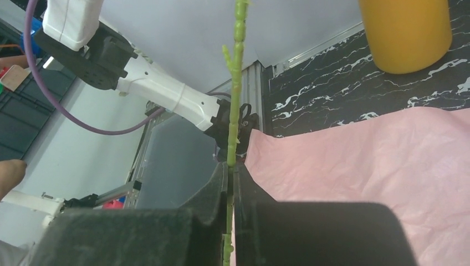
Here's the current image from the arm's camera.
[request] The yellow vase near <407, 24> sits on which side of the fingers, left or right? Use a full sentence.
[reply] Relative to the end effector, the yellow vase near <407, 24> falls on the right.
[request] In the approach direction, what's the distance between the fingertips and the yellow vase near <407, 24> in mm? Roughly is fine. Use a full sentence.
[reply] The approach-axis offset between the TCP and the yellow vase near <407, 24> is 283 mm.
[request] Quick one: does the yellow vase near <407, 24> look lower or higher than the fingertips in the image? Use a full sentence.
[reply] In the image, the yellow vase near <407, 24> appears higher than the fingertips.
